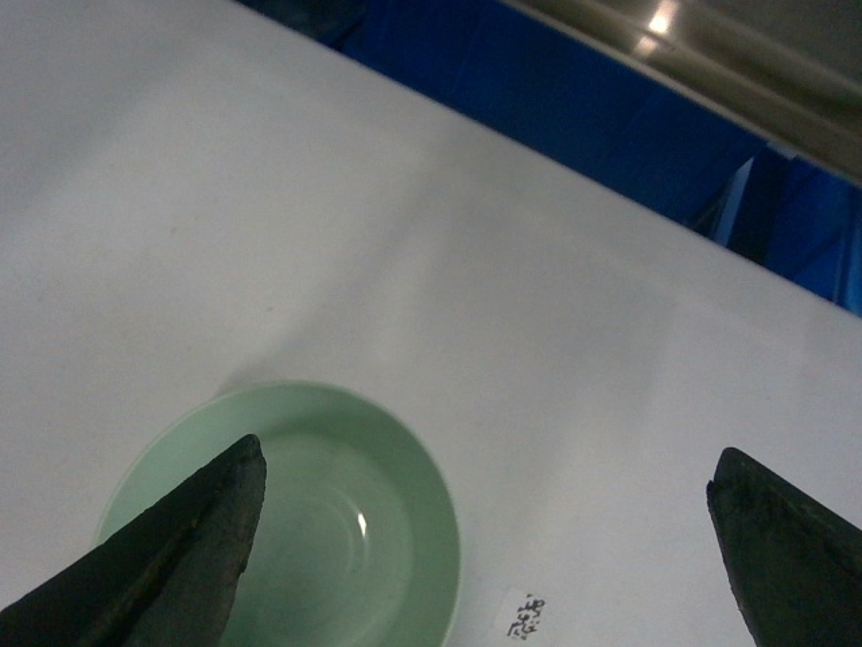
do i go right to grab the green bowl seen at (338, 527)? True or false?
false
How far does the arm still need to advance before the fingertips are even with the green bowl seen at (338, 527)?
0.077 m
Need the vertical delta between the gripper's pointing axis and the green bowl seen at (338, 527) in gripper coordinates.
0.113 m down
